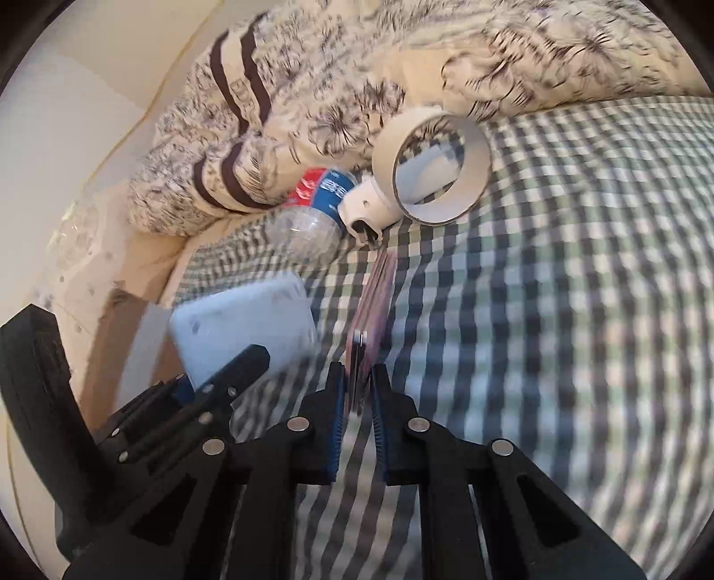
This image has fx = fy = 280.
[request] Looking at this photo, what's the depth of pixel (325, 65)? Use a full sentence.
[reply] The range from the camera to pixel (325, 65) is 32.6 centimeters.
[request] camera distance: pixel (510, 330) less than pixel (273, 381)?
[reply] Yes.
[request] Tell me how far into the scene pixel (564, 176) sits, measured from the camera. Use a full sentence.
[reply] The image puts pixel (564, 176) at a depth of 13.2 centimeters.
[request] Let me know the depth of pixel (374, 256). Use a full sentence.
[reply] Seen from the camera, pixel (374, 256) lies at a depth of 21.5 centimeters.
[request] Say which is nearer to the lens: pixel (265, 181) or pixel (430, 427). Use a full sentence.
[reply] Out of pixel (265, 181) and pixel (430, 427), closest to the camera is pixel (430, 427).
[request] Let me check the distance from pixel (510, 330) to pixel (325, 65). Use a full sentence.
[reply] The Euclidean distance from pixel (510, 330) to pixel (325, 65) measures 46.3 centimeters.
